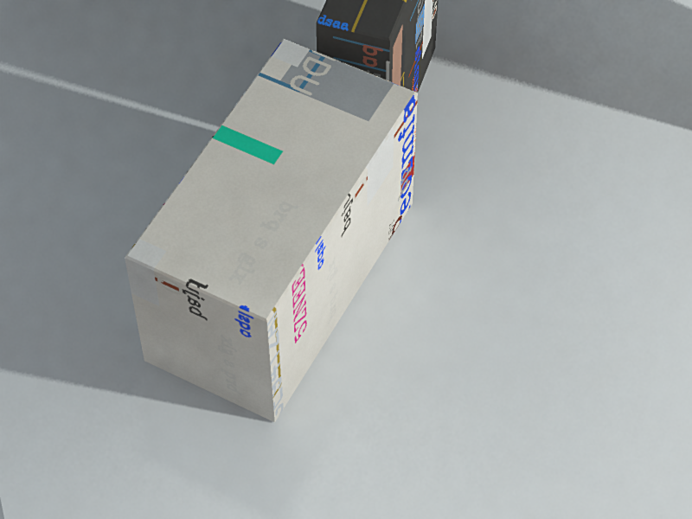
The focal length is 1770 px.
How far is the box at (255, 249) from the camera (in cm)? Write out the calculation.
Physical size ≈ 14.3 cm
Edge pixels: (177, 375), (367, 72)
Size in the image = √((367 − 177)² + (375 − 72)²) = 358 px
Distance = focal length × physical size ÷ size in the image = 1770 × 14.3 ÷ 358 = 70.7 cm
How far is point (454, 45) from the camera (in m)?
0.81
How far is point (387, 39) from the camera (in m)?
0.69
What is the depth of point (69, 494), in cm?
68.1
